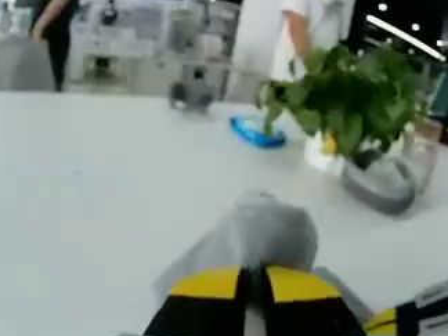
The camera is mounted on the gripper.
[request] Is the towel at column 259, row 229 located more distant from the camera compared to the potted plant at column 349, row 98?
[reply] no
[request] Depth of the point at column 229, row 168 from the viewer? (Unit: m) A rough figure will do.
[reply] around 0.62 meters
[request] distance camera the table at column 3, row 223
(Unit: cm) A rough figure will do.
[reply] around 31 centimeters
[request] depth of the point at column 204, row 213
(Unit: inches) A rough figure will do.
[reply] around 18 inches
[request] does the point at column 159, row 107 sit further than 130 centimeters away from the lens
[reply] no
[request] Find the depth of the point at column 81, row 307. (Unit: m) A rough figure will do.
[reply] around 0.24 meters
